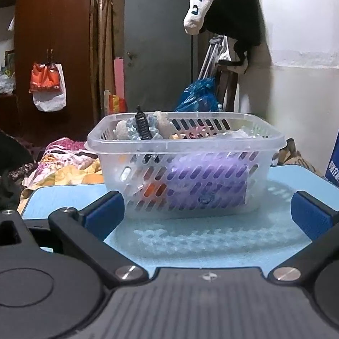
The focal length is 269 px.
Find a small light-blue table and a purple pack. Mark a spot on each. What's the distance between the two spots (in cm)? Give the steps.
Small light-blue table: pixel (207, 237), depth ≈ 34.6 cm
Purple pack: pixel (207, 183), depth ≈ 37.4 cm
Gap in the image plane ≈ 7.1 cm
Depth gap = 37.4 − 34.6 = 2.8 cm
Straight-line distance = √(gap in the image plane² + depth gap²) = √(7.1² + 2.8²) = 7.6 cm
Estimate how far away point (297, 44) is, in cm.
119.9
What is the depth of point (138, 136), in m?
0.408
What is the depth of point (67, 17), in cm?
202.5
